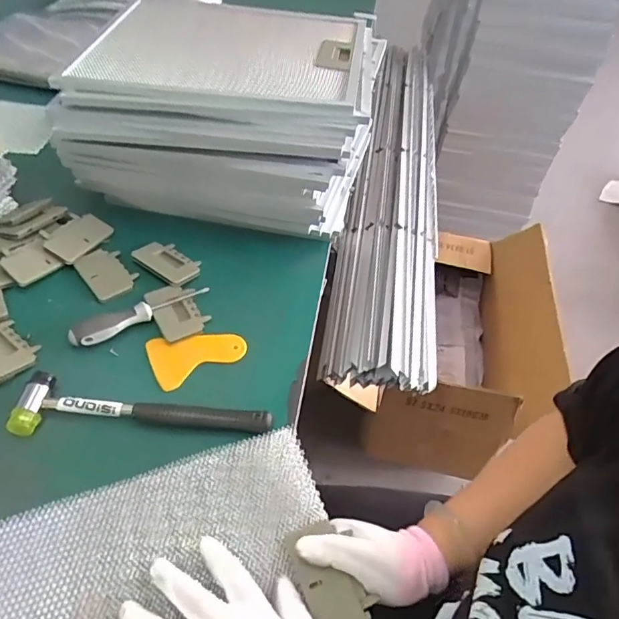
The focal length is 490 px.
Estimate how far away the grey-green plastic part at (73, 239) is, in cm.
64.4
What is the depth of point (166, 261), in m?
0.63
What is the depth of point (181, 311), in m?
0.57
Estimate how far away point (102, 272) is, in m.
0.61
